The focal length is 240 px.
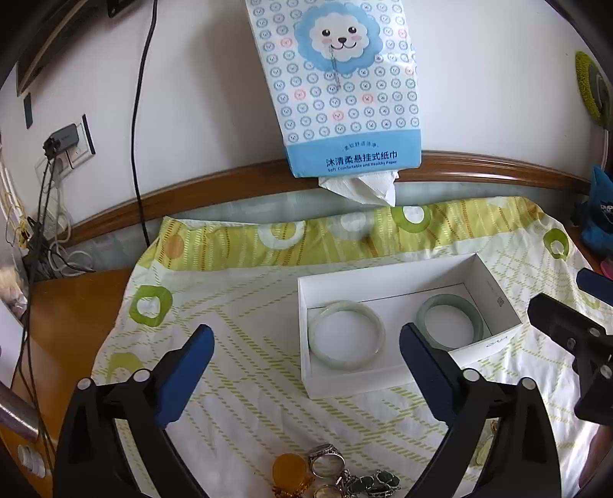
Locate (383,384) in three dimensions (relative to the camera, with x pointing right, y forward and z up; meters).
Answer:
(0.056, 0.151, -0.091)

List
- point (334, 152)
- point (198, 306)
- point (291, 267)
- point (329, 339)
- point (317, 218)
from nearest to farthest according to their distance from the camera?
point (329, 339) → point (334, 152) → point (198, 306) → point (291, 267) → point (317, 218)

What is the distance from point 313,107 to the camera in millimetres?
193

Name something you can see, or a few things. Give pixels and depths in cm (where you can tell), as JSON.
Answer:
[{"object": "darker green bangle", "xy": [446, 299]}, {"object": "silver ring", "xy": [326, 457]}, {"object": "amber pendant", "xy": [289, 471]}, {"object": "pale bangle", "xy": [345, 304]}, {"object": "cloth", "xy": [249, 306], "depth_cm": 24.1}, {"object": "wooden tabletop", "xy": [69, 306]}]

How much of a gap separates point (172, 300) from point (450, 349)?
30.4 centimetres

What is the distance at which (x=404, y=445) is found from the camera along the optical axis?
4.78 inches

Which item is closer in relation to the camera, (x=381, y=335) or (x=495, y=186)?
(x=381, y=335)

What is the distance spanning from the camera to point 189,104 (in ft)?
0.803

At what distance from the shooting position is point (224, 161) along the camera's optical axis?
0.997 ft

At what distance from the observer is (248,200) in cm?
32.4

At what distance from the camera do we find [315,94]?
0.604 ft

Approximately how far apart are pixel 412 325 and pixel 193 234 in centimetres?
30.8

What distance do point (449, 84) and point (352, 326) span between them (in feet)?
1.153

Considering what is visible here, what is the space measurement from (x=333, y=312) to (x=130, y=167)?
15.16 inches

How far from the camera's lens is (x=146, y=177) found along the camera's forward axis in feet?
0.992

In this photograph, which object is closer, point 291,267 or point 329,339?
point 329,339

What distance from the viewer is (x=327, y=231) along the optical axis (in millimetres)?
317

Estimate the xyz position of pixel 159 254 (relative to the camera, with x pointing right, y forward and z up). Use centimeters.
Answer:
(-20.3, 27.9, 0.8)
